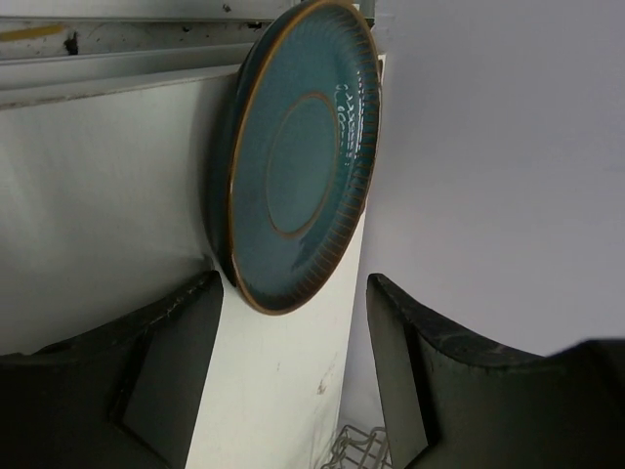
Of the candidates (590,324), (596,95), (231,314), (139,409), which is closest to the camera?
(139,409)

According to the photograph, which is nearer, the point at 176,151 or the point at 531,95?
the point at 176,151

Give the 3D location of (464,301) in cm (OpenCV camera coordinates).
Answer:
(12.9, 5.1, 30.9)

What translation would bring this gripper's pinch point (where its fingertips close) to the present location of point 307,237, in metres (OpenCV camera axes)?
(0.006, -0.017, 0.058)

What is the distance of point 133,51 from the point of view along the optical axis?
0.330ft

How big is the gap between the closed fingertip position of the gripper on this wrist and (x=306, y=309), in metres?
0.11

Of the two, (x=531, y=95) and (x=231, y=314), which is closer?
(x=231, y=314)

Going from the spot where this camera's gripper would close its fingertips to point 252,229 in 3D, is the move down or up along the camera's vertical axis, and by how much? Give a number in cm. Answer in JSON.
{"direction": "up", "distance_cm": 2.0}

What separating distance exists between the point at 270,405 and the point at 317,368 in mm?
77

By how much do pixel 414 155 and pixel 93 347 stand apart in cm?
24.8

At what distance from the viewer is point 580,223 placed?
24.1 centimetres

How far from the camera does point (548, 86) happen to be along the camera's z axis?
218 mm

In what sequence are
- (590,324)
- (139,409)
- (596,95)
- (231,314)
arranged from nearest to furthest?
(139,409) < (231,314) < (596,95) < (590,324)

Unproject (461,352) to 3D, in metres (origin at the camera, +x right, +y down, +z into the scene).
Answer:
(0.029, 0.021, 0.072)

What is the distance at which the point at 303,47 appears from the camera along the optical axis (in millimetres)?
146

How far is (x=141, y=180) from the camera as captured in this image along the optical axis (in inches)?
4.27

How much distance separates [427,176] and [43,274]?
247 mm

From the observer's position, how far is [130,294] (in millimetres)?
116

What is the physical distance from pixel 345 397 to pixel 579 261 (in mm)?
274

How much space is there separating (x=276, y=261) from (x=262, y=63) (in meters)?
0.09

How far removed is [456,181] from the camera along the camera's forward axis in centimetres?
26.9

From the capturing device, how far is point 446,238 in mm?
293

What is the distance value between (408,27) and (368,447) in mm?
434

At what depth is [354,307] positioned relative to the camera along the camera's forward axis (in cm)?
36.4

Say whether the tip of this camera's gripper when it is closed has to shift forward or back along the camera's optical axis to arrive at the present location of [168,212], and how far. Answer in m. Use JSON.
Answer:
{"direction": "back", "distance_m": 0.028}

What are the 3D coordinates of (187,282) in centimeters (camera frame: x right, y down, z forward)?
(-4.0, 1.5, 13.1)

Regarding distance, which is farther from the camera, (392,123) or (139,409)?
(392,123)
